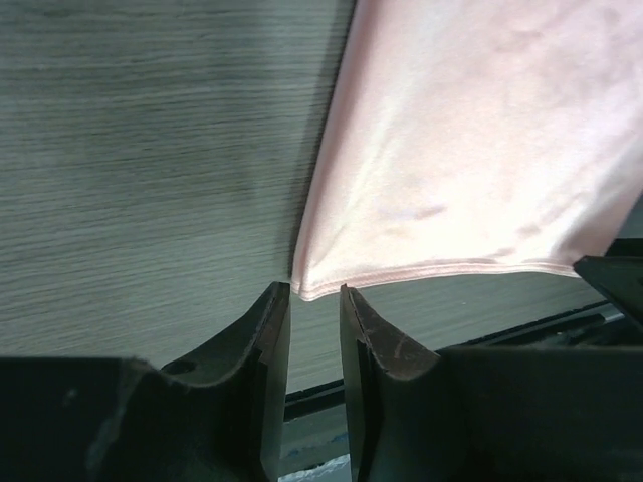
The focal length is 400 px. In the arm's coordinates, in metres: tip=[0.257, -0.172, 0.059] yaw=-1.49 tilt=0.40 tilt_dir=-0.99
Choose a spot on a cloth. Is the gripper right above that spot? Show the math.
Cloth: pixel (480, 151)
Going straight down, the gripper lands at: (277, 220)
Offset right in the image ≈ 0.107 m
Offset up in the image ≈ 0.018 m
Image right, in the arm's axes = (cos(yaw), sin(yaw)) = (cos(-1.49), sin(-1.49)) = (0.081, -0.997)
Image up, in the arm's axes = (-sin(yaw), cos(yaw)) = (0.997, 0.081)
Move = offset right · image right + offset up · image up = 0.107 · (0.081, -0.997) + 0.018 · (0.997, 0.081) = (0.027, -0.105) m
Target = tip + move = (0.257, -0.172) + (0.027, -0.105) = (0.284, -0.277) m
Distance to move = √(0.027² + (-0.105)²) = 0.108 m
Lined up (within 0.02 m)? 0.108 ≥ 0.02, so no
